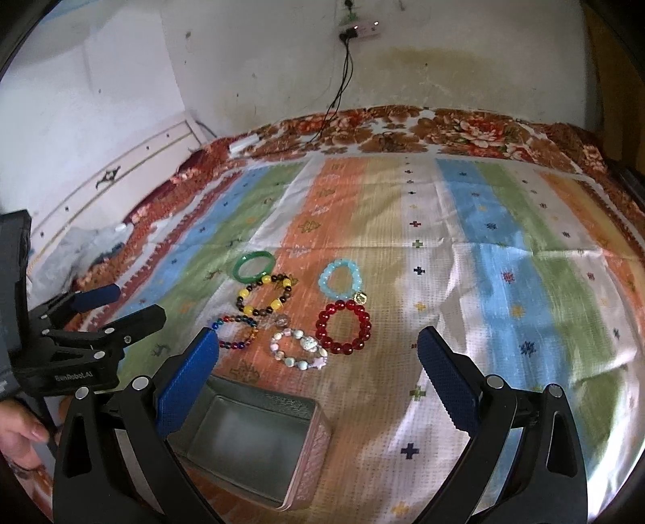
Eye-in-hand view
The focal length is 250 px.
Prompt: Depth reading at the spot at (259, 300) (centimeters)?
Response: 34.5 cm.

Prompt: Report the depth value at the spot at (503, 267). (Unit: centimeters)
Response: 29.0 cm.

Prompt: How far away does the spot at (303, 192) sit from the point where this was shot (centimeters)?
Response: 56.8 cm.

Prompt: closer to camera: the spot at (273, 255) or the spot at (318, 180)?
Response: The spot at (273, 255).

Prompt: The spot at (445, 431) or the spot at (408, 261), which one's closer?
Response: The spot at (445, 431).

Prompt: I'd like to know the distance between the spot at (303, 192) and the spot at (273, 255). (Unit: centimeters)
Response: 22.5 cm.

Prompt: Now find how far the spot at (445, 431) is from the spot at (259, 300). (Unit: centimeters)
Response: 28.8 cm.

